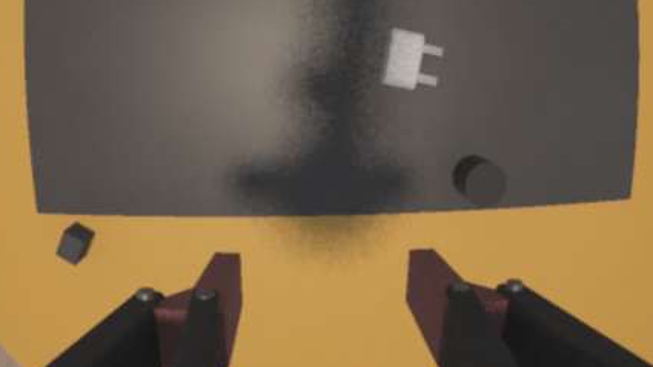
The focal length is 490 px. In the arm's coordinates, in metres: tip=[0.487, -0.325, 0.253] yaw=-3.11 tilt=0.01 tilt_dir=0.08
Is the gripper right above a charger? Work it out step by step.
Charger: pixel (406, 59)
Where the gripper would land: (307, 156)
Error right in the image ≈ 0.070 m
Error up in the image ≈ 0.073 m
Image right, in the arm's axes = (cos(yaw), sin(yaw)) = (cos(-3.11), sin(-3.11)) = (-1.000, -0.032)
Image up, in the arm's axes = (-sin(yaw), cos(yaw)) = (0.032, -1.000)
Move = error right × image right + error up × image up = 0.070 × (-1.000, -0.032) + 0.073 × (0.032, -1.000) = (-0.068, -0.075) m
New position = tip + move = (0.487, -0.325) + (-0.068, -0.075) = (0.419, -0.400) m
Distance to move = √((-0.068)² + (-0.075)²) = 0.101 m
Lined up (within 0.02 m)? 0.101 ≥ 0.02, so no
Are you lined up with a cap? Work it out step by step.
Cap: pixel (480, 180)
Where the gripper would land: (307, 156)
Error right in the image ≈ 0.126 m
Error up in the image ≈ -0.014 m
Image right, in the arm's axes = (cos(yaw), sin(yaw)) = (cos(-3.11), sin(-3.11)) = (-1.000, -0.032)
Image up, in the arm's axes = (-sin(yaw), cos(yaw)) = (0.032, -1.000)
Move = error right × image right + error up × image up = 0.126 × (-1.000, -0.032) + (-0.014) × (0.032, -1.000) = (-0.126, 0.010) m
New position = tip + move = (0.487, -0.325) + (-0.126, 0.010) = (0.361, -0.315) m
Distance to move = √((-0.126)² + 0.010²) = 0.126 m
Lined up (within 0.02 m)? 0.126 ≥ 0.02, so no
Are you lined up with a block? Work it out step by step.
Block: pixel (74, 243)
Where the gripper would land: (307, 156)
Error right in the image ≈ -0.183 m
Error up in the image ≈ -0.064 m
Image right, in the arm's axes = (cos(yaw), sin(yaw)) = (cos(-3.11), sin(-3.11)) = (-1.000, -0.032)
Image up, in the arm's axes = (-sin(yaw), cos(yaw)) = (0.032, -1.000)
Move = error right × image right + error up × image up = -0.183 × (-1.000, -0.032) + (-0.064) × (0.032, -1.000) = (0.181, 0.070) m
New position = tip + move = (0.487, -0.325) + (0.181, 0.070) = (0.668, -0.255) m
Distance to move = √(0.181² + 0.070²) = 0.194 m
Lined up (within 0.02 m)? 0.194 ≥ 0.02, so no
